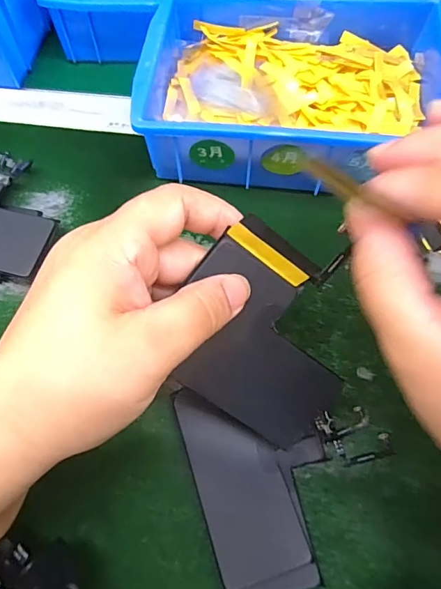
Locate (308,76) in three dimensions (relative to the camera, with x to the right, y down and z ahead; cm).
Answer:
(6.0, -15.1, 28.4)

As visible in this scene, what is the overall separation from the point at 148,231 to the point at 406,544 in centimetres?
19.2

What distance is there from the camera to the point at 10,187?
279 mm

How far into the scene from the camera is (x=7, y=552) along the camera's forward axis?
18.5 centimetres

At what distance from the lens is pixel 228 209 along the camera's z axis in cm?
16.9

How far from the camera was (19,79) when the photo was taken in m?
0.335

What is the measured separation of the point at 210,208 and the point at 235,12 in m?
0.221

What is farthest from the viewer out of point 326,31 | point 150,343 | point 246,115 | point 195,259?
point 326,31

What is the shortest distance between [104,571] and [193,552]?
1.67 inches

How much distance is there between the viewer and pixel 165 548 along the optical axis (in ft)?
0.714

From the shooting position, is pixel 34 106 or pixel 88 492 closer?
pixel 88 492

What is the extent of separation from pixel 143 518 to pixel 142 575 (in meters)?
0.022

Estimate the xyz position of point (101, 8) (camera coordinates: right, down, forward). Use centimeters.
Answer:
(-9.4, -22.6, 30.6)

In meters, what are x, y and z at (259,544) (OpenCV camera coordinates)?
(0.017, 0.113, 0.214)

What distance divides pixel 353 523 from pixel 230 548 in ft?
0.199

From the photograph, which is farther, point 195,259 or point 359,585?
point 359,585

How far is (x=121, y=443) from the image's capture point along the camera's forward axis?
23.4 cm

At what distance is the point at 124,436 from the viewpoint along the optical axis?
23.6 centimetres

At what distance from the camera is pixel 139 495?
22.7 centimetres

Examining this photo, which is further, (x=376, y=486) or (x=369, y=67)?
(x=369, y=67)

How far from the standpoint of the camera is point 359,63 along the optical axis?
0.969ft

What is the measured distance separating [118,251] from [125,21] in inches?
11.34

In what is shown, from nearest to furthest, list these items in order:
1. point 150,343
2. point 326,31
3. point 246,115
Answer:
point 150,343, point 246,115, point 326,31
